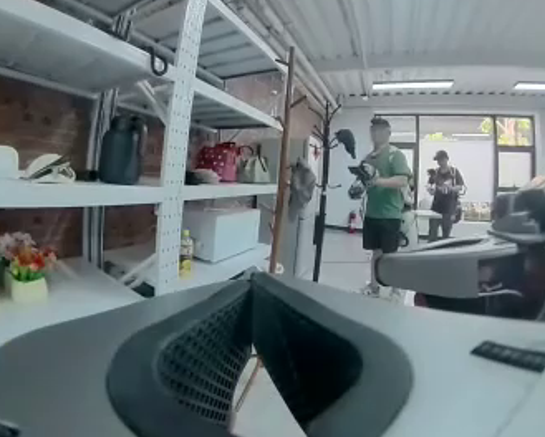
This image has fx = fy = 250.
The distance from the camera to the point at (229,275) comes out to 1.28 meters.
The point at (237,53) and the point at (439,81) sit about 3.36 meters from each other.
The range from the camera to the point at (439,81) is 3.02 meters.
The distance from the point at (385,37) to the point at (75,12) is 3.31 meters.
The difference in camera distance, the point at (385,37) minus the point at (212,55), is 1.17 meters.
